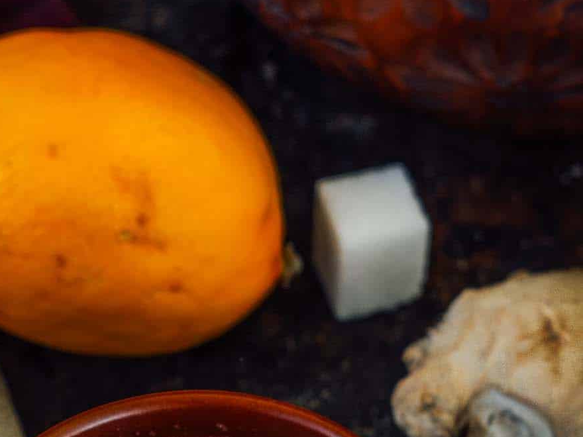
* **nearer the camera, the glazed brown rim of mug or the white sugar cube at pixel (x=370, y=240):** The glazed brown rim of mug.
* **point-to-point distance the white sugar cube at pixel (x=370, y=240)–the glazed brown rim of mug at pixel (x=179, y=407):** 0.10 m.
